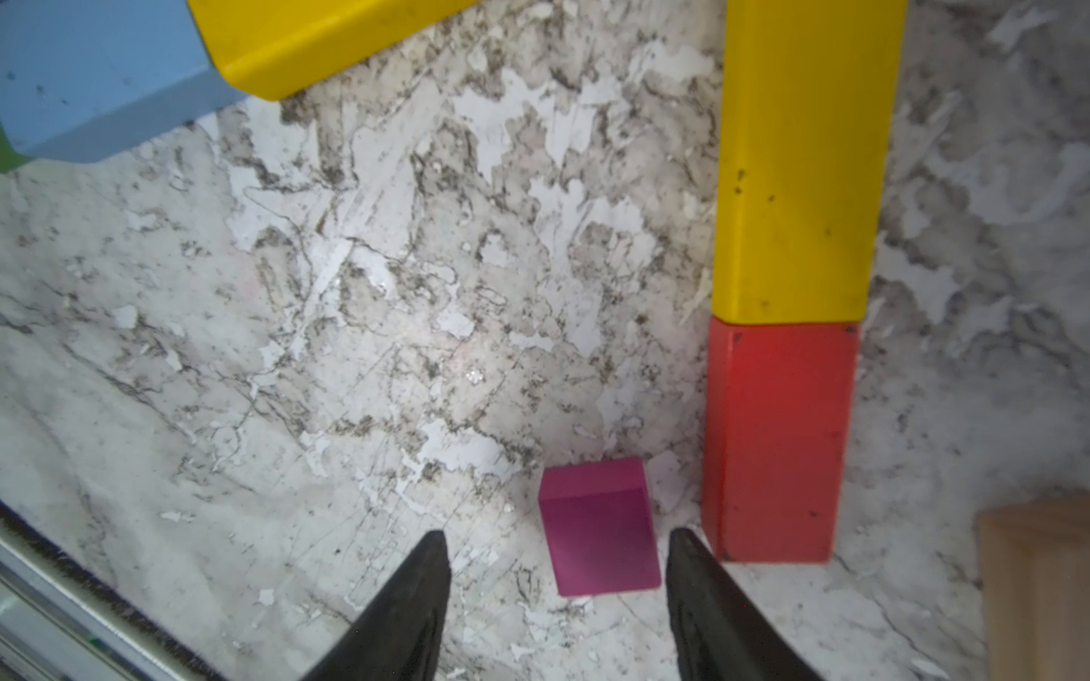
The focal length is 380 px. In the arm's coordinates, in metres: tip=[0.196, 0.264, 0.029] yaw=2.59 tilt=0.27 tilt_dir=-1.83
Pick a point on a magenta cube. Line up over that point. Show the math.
Magenta cube: at (598, 530)
Where the gripper would land: (553, 526)
Gap right in the picture ≈ 0.012 m
Gap up in the picture ≈ 0.000 m
Picture right, in the arm's axes = (cos(yaw), sin(yaw)) = (cos(2.59), sin(2.59)) = (-0.852, 0.524)
Picture up, in the arm's axes = (-sin(yaw), cos(yaw)) = (-0.524, -0.852)
Move = gap right × picture right + gap up × picture up = 0.012 × (-0.852, 0.524) + 0.000 × (-0.524, -0.852) = (-0.010, 0.006) m
Goal = tip + move = (0.196, 0.264) + (-0.010, 0.006) = (0.186, 0.270) m
Distance to move = √((-0.010)² + 0.006²) = 0.012 m
Lined up already (within 0.02 m)? 0.012 < 0.02, so yes
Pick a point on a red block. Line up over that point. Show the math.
Red block: at (779, 435)
Where the gripper would land: (553, 526)
Gap right in the picture ≈ 0.055 m
Gap up in the picture ≈ 0.029 m
Picture right, in the arm's axes = (cos(yaw), sin(yaw)) = (cos(2.59), sin(2.59)) = (-0.852, 0.524)
Picture up, in the arm's axes = (-sin(yaw), cos(yaw)) = (-0.524, -0.852)
Move = gap right × picture right + gap up × picture up = 0.055 × (-0.852, 0.524) + 0.029 × (-0.524, -0.852) = (-0.062, 0.004) m
Goal = tip + move = (0.196, 0.264) + (-0.062, 0.004) = (0.134, 0.268) m
Distance to move = √((-0.062)² + 0.004²) = 0.062 m
Lined up already (within 0.02 m)? 0.062 ≥ 0.02, so no
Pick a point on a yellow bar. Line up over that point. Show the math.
Yellow bar: at (802, 158)
Where the gripper would land: (553, 526)
Gap right in the picture ≈ 0.051 m
Gap up in the picture ≈ 0.088 m
Picture right, in the arm's axes = (cos(yaw), sin(yaw)) = (cos(2.59), sin(2.59)) = (-0.852, 0.524)
Picture up, in the arm's axes = (-sin(yaw), cos(yaw)) = (-0.524, -0.852)
Move = gap right × picture right + gap up × picture up = 0.051 × (-0.852, 0.524) + 0.088 × (-0.524, -0.852) = (-0.090, -0.048) m
Goal = tip + move = (0.196, 0.264) + (-0.090, -0.048) = (0.106, 0.216) m
Distance to move = √((-0.090)² + (-0.048)²) = 0.102 m
Lined up already (within 0.02 m)? 0.102 ≥ 0.02, so no
